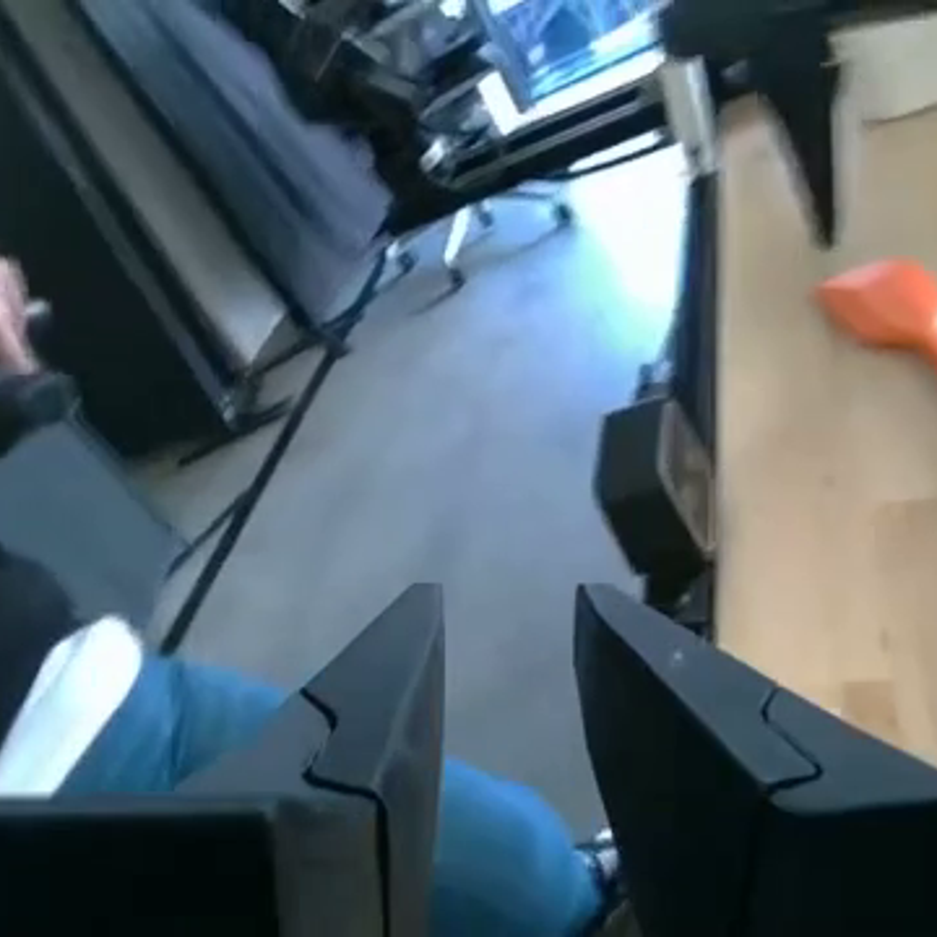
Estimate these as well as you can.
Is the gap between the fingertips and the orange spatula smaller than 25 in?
Yes.
